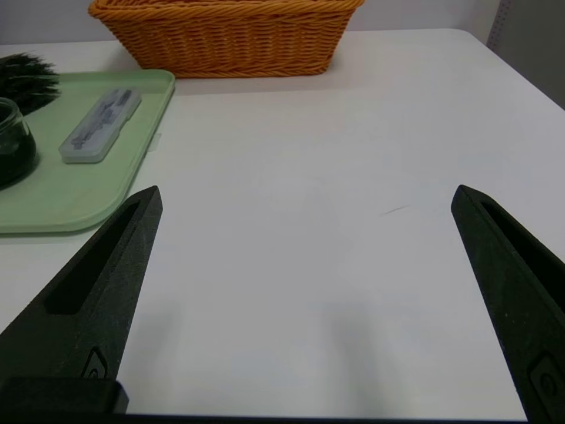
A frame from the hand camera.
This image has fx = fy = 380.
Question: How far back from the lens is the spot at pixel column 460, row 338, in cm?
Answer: The depth is 19.7 cm.

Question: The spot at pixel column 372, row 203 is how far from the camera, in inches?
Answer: 10.8 in or so.

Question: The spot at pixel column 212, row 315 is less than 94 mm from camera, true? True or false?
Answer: False.

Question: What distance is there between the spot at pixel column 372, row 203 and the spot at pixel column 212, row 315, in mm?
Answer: 138 mm

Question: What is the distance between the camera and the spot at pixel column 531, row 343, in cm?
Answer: I'd say 8.0 cm.

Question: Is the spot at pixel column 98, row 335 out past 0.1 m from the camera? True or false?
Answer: False.

